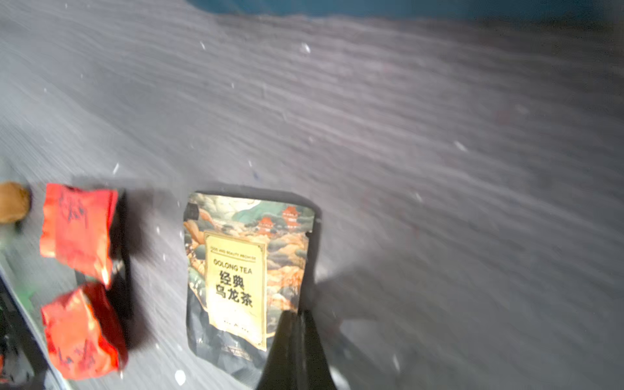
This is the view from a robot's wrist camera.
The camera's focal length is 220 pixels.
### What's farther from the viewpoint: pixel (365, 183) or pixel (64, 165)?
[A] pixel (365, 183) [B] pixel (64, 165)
B

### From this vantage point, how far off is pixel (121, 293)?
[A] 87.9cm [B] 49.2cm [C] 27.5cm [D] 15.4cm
D

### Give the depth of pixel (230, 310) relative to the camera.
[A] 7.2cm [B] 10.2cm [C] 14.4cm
B

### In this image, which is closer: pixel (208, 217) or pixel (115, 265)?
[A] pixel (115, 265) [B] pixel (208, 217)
B

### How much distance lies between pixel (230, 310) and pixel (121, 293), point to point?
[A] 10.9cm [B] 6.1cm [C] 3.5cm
A

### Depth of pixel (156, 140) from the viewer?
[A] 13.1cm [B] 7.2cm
A

